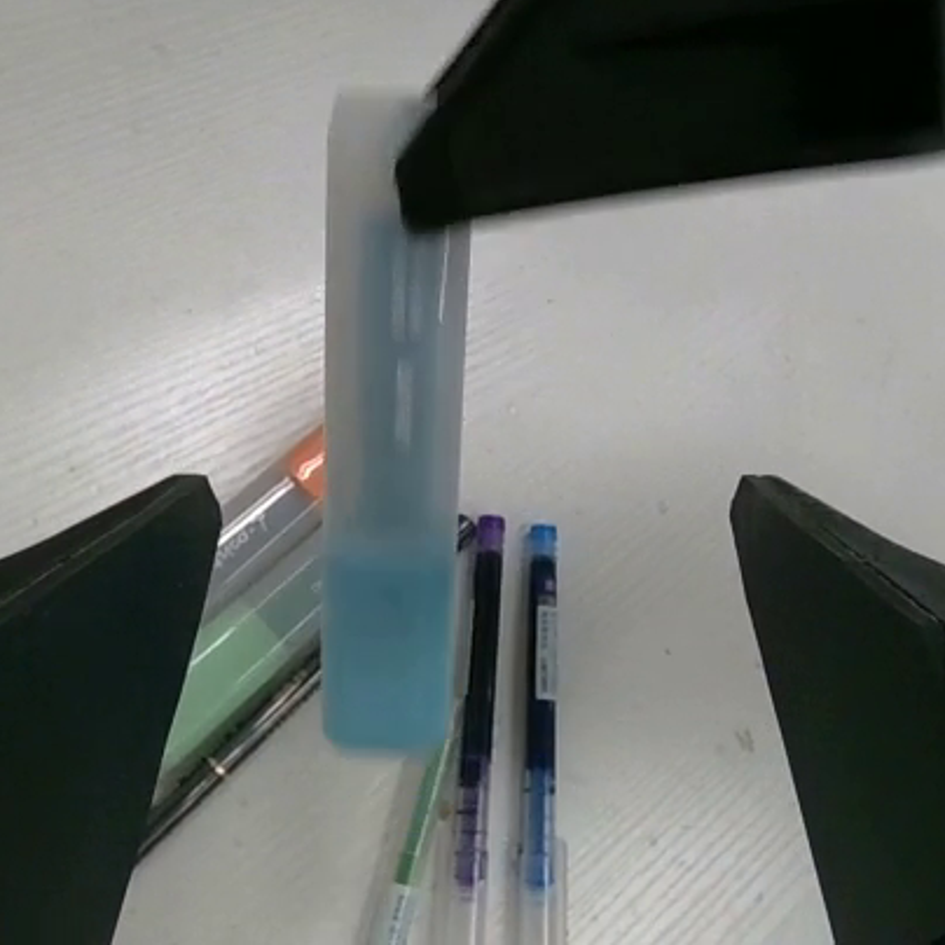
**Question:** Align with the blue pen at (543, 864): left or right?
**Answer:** right

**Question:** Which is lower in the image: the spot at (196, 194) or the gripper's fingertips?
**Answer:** the gripper's fingertips

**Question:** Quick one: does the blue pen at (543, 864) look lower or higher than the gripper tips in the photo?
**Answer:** lower

